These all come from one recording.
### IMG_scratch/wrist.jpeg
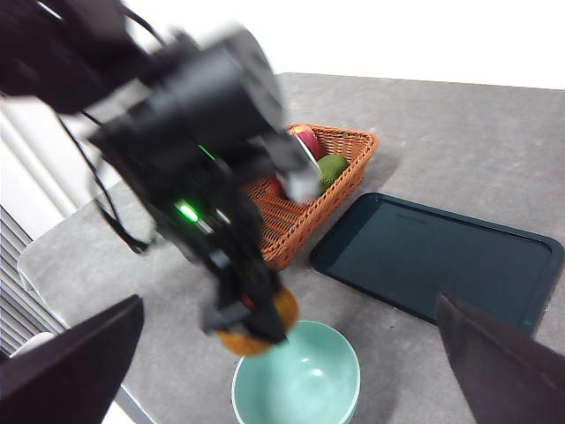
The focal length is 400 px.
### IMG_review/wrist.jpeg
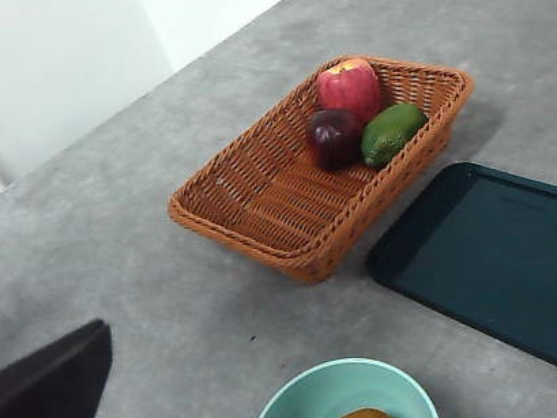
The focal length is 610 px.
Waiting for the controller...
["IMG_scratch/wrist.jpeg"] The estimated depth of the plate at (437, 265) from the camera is 0.481 m.
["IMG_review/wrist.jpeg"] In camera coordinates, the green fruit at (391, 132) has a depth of 0.580 m.
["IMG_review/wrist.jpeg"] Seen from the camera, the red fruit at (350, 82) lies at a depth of 0.640 m.
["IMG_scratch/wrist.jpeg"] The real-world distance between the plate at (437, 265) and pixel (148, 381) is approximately 0.369 m.
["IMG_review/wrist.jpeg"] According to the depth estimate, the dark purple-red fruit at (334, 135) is 0.603 m from the camera.
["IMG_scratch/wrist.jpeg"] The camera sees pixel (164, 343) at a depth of 0.503 m.
